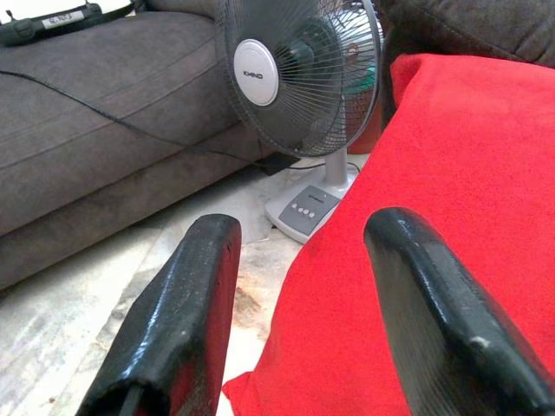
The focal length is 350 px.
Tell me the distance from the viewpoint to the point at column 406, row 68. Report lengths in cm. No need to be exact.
38
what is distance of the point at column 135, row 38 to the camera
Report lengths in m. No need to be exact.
0.68
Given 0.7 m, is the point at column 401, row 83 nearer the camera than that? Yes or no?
yes
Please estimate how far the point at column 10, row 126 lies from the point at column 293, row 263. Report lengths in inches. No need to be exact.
20
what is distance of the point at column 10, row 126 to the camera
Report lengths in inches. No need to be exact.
23
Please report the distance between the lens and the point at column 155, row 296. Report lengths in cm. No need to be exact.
6
